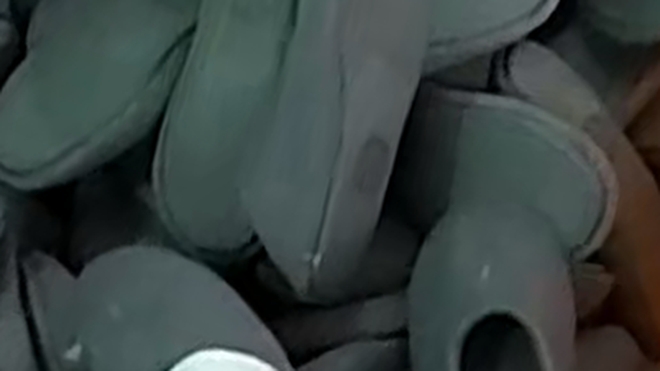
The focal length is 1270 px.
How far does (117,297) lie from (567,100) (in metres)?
0.322

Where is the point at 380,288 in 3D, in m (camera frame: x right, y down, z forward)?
(0.031, 0.064, 0.796)

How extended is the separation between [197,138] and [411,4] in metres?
0.155

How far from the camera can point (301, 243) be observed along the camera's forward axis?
2.408 ft

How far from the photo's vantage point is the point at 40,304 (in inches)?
30.25

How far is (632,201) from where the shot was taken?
0.876 metres

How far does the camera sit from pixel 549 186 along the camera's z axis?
75.3 centimetres

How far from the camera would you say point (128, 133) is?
2.599ft

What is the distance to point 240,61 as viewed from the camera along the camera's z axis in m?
0.782

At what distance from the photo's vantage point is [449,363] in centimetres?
72.5

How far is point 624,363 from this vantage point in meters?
0.799

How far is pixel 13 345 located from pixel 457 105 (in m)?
0.316

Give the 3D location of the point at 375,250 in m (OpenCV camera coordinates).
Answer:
(0.029, 0.041, 0.804)

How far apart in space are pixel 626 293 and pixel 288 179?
9.88 inches

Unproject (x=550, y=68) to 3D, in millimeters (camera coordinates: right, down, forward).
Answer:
(146, -77, 844)

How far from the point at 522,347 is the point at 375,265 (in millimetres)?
112

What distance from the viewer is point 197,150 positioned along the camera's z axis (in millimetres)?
791

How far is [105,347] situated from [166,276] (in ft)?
0.176
